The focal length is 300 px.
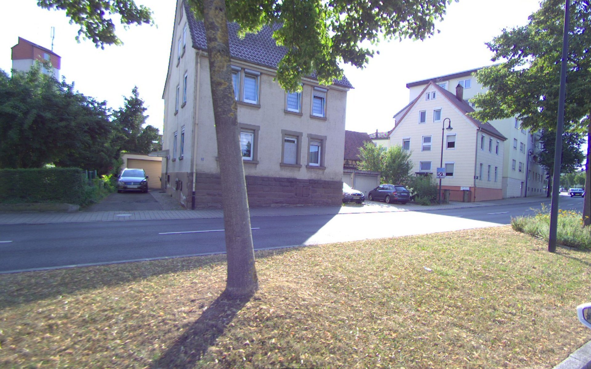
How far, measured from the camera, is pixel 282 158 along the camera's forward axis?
17.1 metres

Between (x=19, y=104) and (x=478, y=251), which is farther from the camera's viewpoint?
(x=19, y=104)

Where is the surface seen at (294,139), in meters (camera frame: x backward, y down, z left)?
(-17.42, -2.60, 0.18)

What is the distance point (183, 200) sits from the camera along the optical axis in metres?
14.8

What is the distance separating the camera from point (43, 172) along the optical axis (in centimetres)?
1163

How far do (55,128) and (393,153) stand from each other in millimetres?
24629

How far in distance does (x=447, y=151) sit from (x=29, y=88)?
107ft

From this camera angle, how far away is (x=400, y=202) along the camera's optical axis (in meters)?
22.5

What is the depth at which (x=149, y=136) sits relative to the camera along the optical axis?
1519 inches

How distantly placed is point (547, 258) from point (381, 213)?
981 cm

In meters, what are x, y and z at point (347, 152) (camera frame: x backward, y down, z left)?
(-43.36, -4.67, -7.16)

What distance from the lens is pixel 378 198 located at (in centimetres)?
2640

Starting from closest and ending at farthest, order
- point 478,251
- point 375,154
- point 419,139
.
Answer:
point 478,251
point 375,154
point 419,139

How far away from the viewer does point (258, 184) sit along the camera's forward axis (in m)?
16.1

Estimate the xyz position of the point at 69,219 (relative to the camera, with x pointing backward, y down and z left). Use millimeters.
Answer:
(-10253, 1048, 7733)

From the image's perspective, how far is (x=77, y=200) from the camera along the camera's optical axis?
1226 cm

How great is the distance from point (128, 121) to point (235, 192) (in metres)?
43.0

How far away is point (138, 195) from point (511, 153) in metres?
43.5

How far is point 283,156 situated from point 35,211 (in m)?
10.9

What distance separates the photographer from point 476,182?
101ft

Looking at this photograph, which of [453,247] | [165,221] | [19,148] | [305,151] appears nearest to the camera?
[453,247]

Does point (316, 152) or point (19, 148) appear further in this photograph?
point (316, 152)

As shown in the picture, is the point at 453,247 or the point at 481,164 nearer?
the point at 453,247
